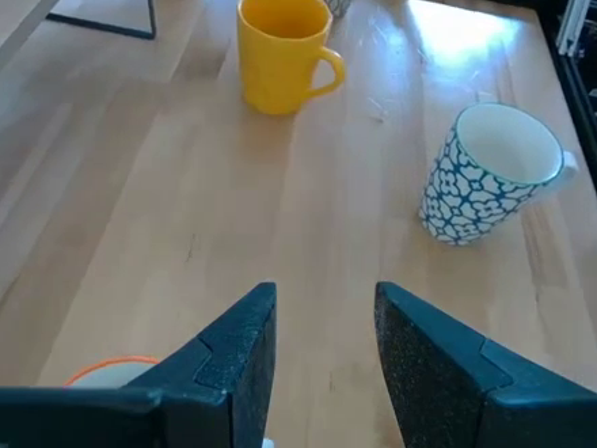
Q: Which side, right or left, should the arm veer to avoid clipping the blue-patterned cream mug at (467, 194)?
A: Left.
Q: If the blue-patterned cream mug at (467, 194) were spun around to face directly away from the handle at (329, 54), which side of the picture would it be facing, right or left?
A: Right.
